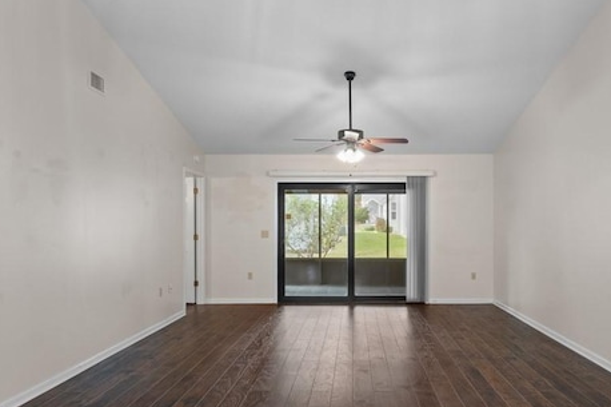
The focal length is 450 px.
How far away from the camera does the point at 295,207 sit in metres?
7.35

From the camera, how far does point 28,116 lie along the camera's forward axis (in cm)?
352

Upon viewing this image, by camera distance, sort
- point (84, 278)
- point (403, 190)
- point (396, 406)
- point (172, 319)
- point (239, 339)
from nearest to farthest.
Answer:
point (396, 406) → point (84, 278) → point (239, 339) → point (172, 319) → point (403, 190)

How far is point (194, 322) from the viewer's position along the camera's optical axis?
232 inches

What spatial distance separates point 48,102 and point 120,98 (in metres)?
1.11

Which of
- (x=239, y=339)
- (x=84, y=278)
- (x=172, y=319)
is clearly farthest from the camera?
(x=172, y=319)

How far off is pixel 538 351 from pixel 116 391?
12.2 feet

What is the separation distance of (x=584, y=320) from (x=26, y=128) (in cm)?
491

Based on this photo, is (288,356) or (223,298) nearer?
(288,356)

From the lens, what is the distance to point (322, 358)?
4.08 m

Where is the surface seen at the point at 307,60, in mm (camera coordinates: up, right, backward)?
(1497, 39, -4813)

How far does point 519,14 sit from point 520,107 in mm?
1824

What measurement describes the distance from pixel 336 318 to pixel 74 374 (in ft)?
10.3

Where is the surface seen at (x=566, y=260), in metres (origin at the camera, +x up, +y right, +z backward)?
(-0.59, 2.68, -4.31)

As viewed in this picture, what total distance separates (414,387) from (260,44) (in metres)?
3.51

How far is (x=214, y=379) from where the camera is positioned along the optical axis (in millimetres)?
3599

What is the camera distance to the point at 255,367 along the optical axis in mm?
3872

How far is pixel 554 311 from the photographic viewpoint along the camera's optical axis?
454 cm

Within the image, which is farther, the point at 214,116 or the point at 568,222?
the point at 214,116

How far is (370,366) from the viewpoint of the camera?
149 inches

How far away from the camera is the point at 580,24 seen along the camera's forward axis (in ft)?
13.1

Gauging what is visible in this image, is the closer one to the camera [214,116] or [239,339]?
[239,339]

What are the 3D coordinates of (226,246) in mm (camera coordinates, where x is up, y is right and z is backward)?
(-688, -1234, -7243)
